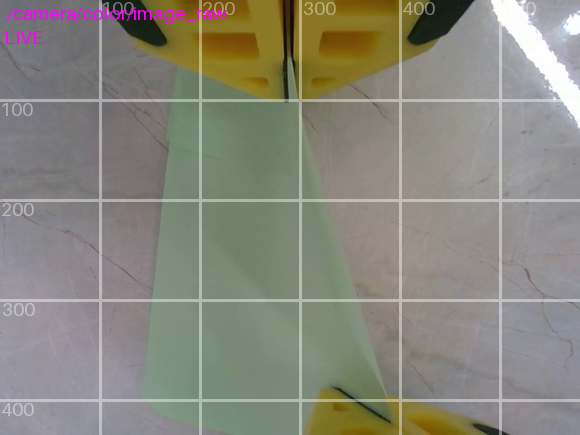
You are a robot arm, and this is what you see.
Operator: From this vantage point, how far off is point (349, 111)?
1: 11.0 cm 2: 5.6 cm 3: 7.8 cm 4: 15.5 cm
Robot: 1: 11.0 cm
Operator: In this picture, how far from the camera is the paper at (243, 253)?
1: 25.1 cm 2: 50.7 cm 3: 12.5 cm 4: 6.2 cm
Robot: 3: 12.5 cm
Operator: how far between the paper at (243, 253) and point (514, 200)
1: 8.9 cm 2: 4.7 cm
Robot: 1: 8.9 cm
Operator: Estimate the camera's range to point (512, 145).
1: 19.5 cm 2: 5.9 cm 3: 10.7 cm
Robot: 3: 10.7 cm
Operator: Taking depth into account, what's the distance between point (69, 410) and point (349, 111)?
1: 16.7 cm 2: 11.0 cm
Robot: 1: 16.7 cm
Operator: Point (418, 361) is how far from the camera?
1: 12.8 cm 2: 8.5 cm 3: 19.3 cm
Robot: 1: 12.8 cm
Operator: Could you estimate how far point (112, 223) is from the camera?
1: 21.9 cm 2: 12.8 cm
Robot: 2: 12.8 cm
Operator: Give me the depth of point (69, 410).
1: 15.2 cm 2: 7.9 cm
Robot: 1: 15.2 cm
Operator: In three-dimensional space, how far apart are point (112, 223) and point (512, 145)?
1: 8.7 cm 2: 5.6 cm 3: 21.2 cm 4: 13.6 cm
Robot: 4: 13.6 cm
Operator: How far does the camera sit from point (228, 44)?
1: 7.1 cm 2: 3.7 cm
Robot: 1: 7.1 cm
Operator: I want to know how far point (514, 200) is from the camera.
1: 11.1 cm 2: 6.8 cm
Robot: 1: 11.1 cm
